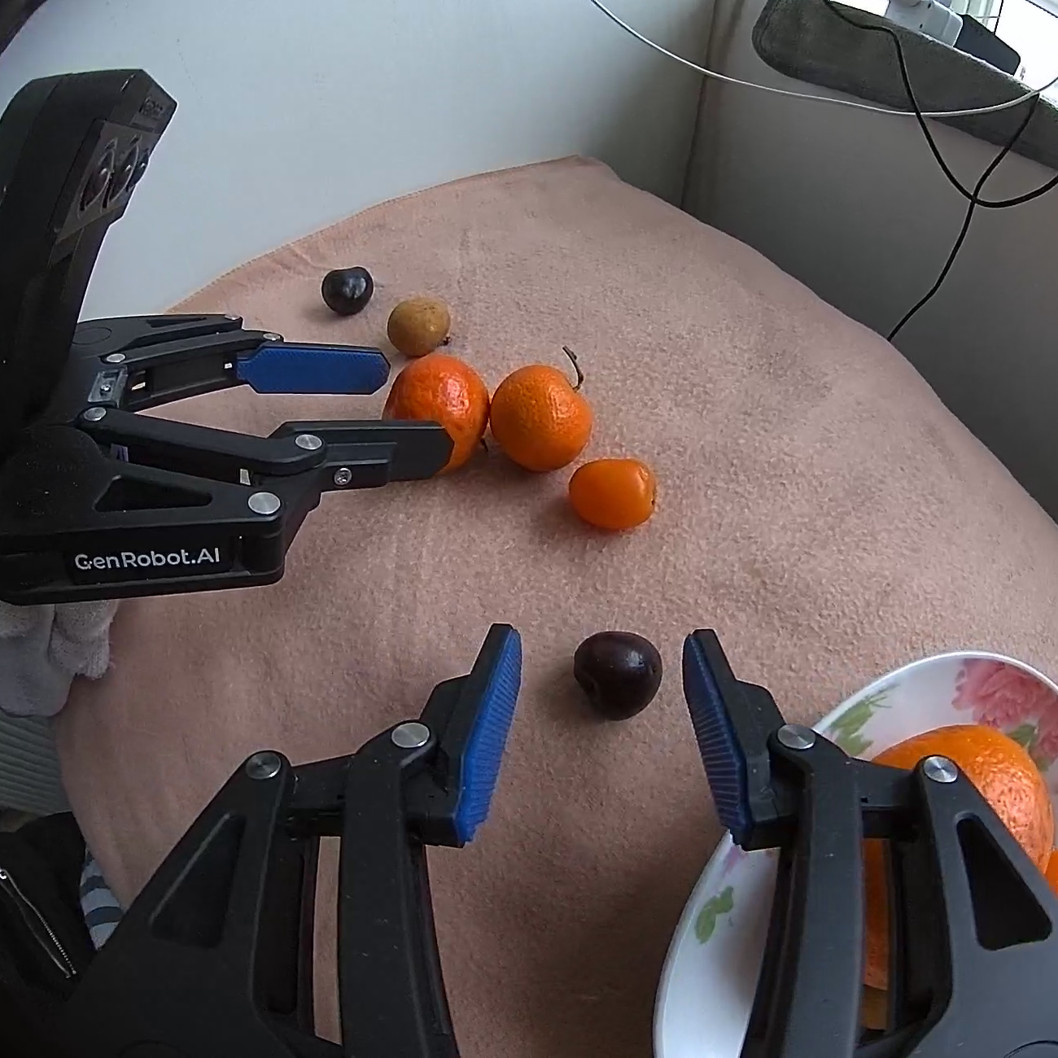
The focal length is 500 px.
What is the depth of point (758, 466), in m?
0.18
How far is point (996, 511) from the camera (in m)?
0.18
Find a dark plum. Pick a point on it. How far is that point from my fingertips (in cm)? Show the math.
Where the fingertips would meet: at (599, 651), depth ≈ 12.9 cm
Dark plum: at (618, 674), depth ≈ 12.7 cm
Forward = object depth - fingertip depth = 12.7 - 12.9 = -0.2 cm
Right of the fingertips ≈ 0.5 cm
Down from the fingertips ≈ 0.6 cm
Total distance = sqrt(forward^2 + right^2 + down^2) = sqrt((-0.2)^2 + 0.5^2 + 0.6^2) = 0.8 cm
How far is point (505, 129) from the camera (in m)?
0.28
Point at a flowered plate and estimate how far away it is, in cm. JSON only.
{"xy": [993, 680], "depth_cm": 11.6}
